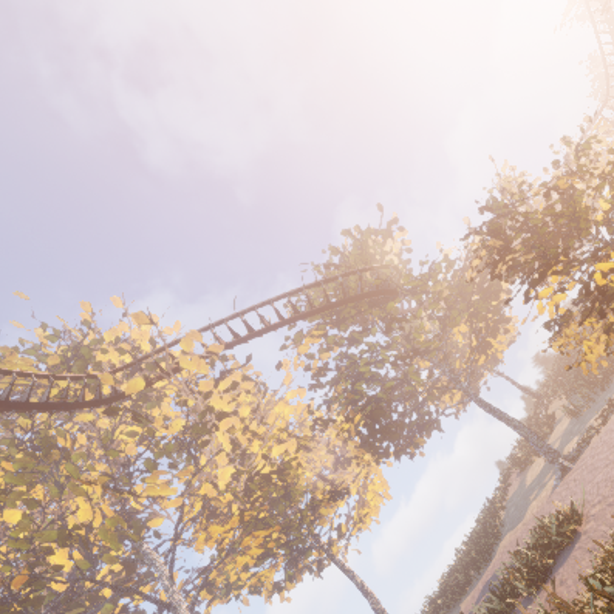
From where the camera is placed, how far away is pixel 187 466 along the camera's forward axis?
3604cm

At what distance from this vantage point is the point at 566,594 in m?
11.3

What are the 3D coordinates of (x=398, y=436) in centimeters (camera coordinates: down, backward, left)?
(792, -2866, -557)

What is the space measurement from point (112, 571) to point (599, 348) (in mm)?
32340

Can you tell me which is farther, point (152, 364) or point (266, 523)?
point (152, 364)

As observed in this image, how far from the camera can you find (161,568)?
29.0m

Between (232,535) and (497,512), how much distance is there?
58.5 ft

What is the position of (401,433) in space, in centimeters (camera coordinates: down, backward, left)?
(818, -3031, -608)

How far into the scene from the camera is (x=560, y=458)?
24210mm

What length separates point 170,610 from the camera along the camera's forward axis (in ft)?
87.6

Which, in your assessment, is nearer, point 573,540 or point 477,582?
point 573,540

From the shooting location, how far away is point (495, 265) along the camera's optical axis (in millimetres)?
12858

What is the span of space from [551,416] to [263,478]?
74.3 ft

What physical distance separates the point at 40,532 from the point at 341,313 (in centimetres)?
1930

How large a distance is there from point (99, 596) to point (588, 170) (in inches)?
1387

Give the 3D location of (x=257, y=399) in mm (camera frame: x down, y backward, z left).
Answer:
(7138, -37111, 3488)

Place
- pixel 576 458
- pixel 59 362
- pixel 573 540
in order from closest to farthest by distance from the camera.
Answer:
pixel 573 540, pixel 576 458, pixel 59 362

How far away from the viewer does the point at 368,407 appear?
26516 mm

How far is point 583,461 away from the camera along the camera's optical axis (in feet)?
70.3

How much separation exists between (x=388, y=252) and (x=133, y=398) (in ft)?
68.9

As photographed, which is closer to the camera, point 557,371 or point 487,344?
point 487,344

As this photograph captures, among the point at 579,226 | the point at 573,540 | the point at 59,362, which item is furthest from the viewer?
the point at 59,362

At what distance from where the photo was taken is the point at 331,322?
30.1 metres
